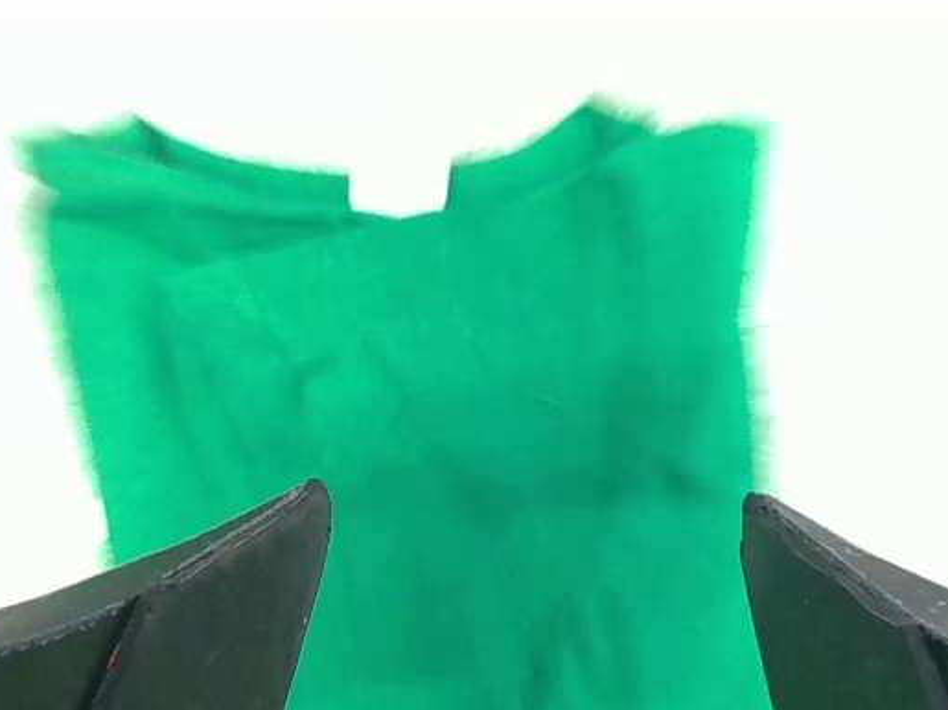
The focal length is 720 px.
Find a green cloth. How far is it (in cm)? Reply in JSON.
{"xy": [503, 374], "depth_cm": 24.7}
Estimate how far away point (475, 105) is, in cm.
25.1
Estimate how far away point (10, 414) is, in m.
0.202
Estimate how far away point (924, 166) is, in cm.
31.8
